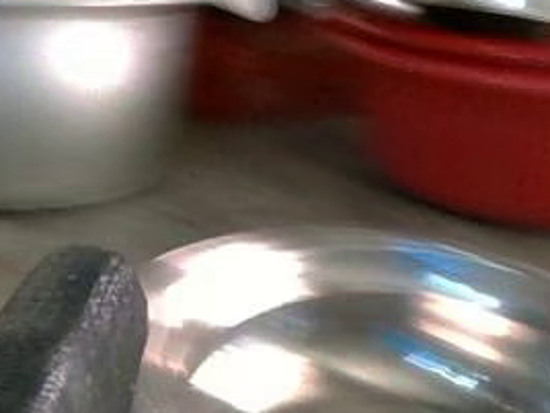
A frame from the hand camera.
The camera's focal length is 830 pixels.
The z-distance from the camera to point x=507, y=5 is 17 inches.
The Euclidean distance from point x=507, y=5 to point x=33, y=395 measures 16 inches.
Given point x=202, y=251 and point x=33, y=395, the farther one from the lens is point x=202, y=251.
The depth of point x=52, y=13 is 15 inches.
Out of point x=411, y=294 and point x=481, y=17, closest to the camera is point x=411, y=294.
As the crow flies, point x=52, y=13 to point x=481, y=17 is 8 inches.
